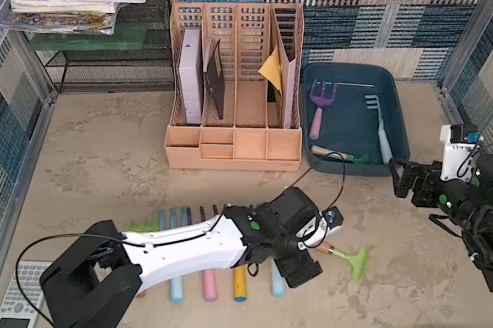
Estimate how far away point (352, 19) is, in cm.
111.8
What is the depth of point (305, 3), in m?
1.073
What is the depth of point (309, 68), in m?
1.195
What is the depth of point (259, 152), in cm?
103.8
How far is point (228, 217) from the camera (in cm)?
60.7
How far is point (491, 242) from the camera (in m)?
0.536
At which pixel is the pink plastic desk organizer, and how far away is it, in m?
(255, 137), 1.025 m
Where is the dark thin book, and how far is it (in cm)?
(214, 69), 112.7 cm
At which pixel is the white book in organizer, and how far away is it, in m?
(190, 64), 0.988 m
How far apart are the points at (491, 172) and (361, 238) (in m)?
0.439
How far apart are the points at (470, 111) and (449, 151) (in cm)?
60.3
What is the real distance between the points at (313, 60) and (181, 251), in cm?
83.9
